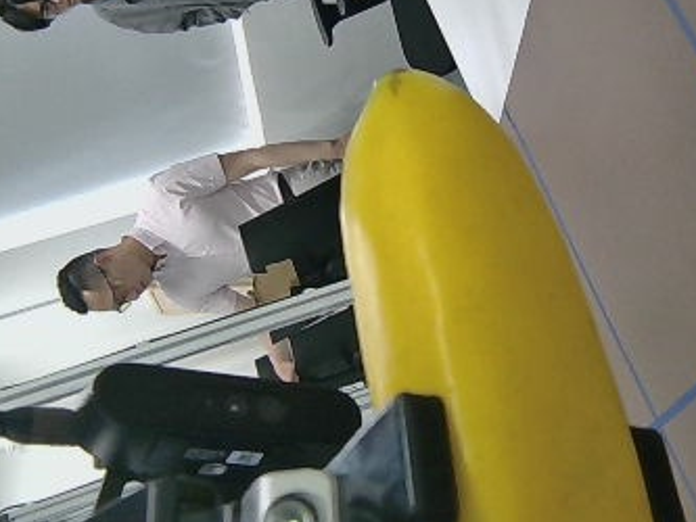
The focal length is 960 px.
Could you work out the distance between the point at (x=625, y=15) and the point at (x=141, y=424), in centimeters? Number only.
=> 59
distance from camera to the point at (x=419, y=497), in centimeters? Number only.
=> 15
Give an estimate of the distance between the point at (x=508, y=184) and the point at (x=621, y=504). Measure in centimeters. Number only.
=> 6
Find the distance between the point at (x=508, y=184) and the camera. Measure in centimeters. Number only.
=> 18
Find how much deeper the point at (x=141, y=424) is than the point at (x=155, y=520) in this image. Measure in centimeters. Number only.
=> 12
How far back from the lens is the point at (x=625, y=15), in centimeters? Number only.
=> 75
